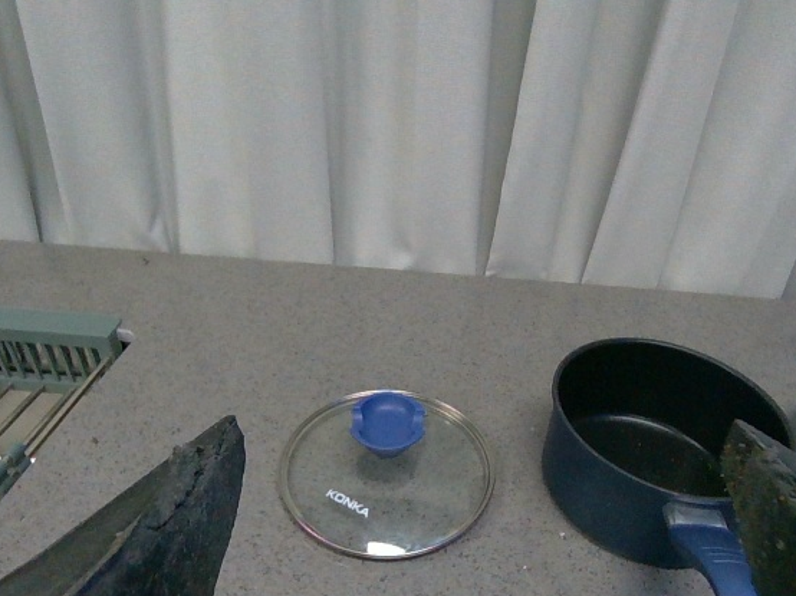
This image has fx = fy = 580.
In the plane normal to the approach direction, the tool must move to align with the lid at (387, 474) by four centimetres to the left and twenty-six centimetres down.
From the lens, the lid at (387, 474) is about forty-six centimetres away.
